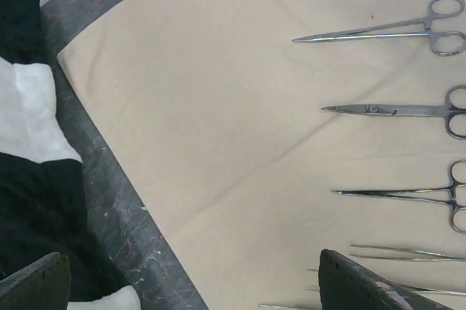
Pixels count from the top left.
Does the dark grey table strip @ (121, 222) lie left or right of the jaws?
left
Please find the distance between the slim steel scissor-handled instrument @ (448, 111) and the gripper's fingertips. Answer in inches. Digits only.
13.6
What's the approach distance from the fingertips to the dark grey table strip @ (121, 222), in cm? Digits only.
19.6
